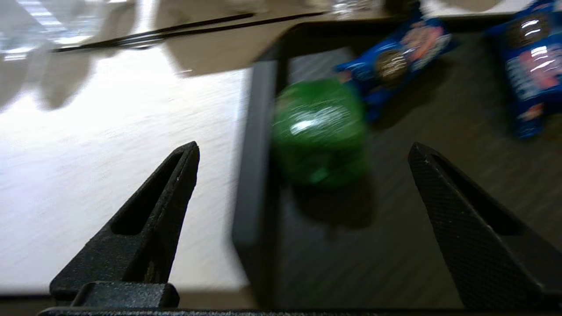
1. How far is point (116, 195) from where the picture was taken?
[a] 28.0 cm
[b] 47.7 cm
[a] 28.0 cm
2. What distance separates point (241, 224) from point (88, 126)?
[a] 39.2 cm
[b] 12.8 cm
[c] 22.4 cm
[c] 22.4 cm
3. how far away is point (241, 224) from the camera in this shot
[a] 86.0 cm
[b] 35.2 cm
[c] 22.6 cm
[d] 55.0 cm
[c] 22.6 cm
